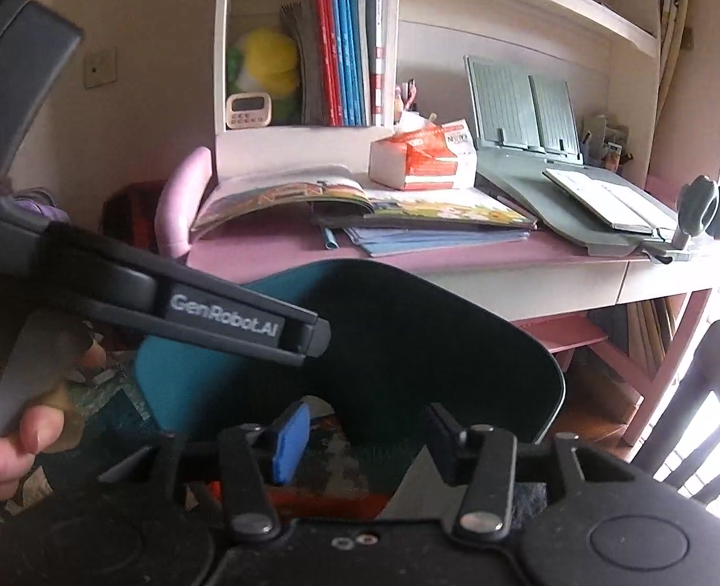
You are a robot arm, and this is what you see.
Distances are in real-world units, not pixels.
**Determine the distance from the spot at [86, 459] to the spot at [304, 280].**
My estimate is 54.9 centimeters.

**Camera distance of the spot at [191, 86]?**
About 69.4 centimeters from the camera.

**Would you say the spot at [480, 400] is behind the spot at [152, 63], depth-wise, from the camera's view? Yes or no?**
no

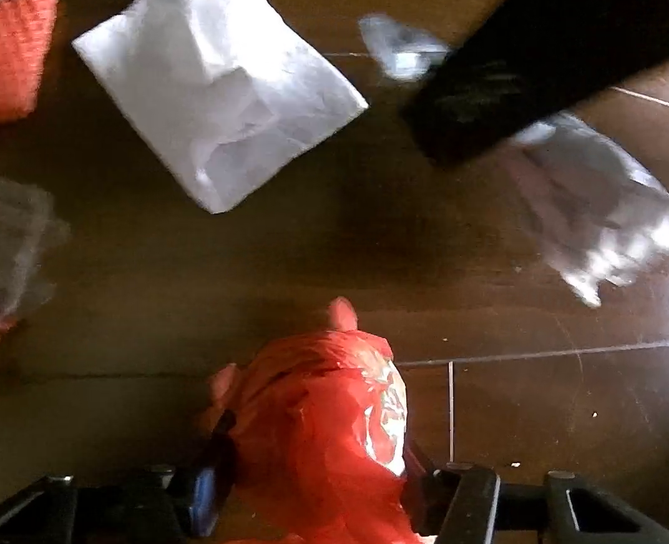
**Determine the distance from the spot at [24, 322] to the spot at [511, 225].**
My estimate is 22.3 centimeters.

**Camera distance of the spot at [504, 438]?**
About 19.1 centimeters from the camera.

**Would you say the spot at [394, 488] is behind the spot at [455, 354], depth-wise, from the camera's view? Yes or no?**
no

